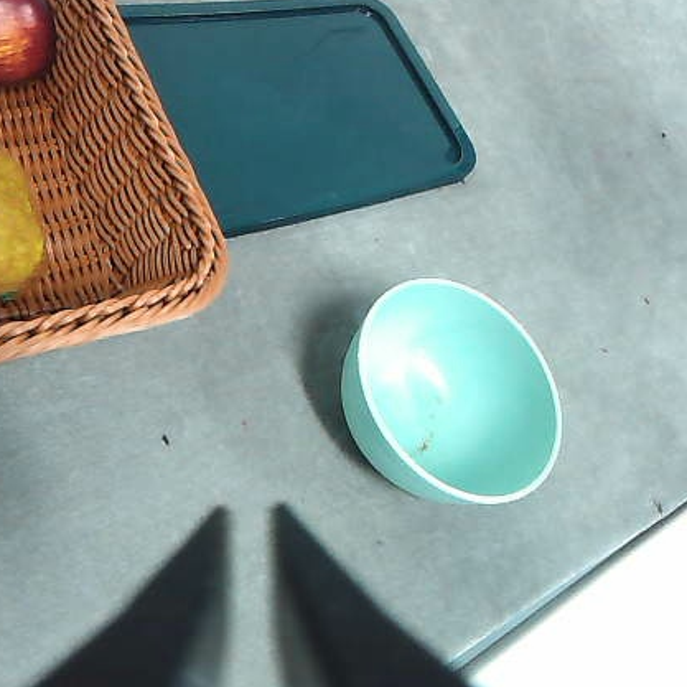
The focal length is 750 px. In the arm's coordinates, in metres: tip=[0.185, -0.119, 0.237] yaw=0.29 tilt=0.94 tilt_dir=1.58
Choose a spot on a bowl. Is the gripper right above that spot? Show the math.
Bowl: at (450, 396)
Where the gripper would land: (67, 683)
Gap right in the picture ≈ 0.204 m
Gap up in the picture ≈ 0.161 m
Picture right, in the arm's axes = (cos(yaw), sin(yaw)) = (cos(0.29), sin(0.29)) = (0.958, 0.286)
Picture up, in the arm's axes = (-sin(yaw), cos(yaw)) = (-0.286, 0.958)
Move = gap right × picture right + gap up × picture up = 0.204 × (0.958, 0.286) + 0.161 × (-0.286, 0.958) = (0.149, 0.213) m
New position = tip + move = (0.185, -0.119) + (0.149, 0.213) = (0.334, 0.094) m
Distance to move = √(0.149² + 0.213²) = 0.260 m
Lined up (within 0.02 m)? 0.260 ≥ 0.02, so no
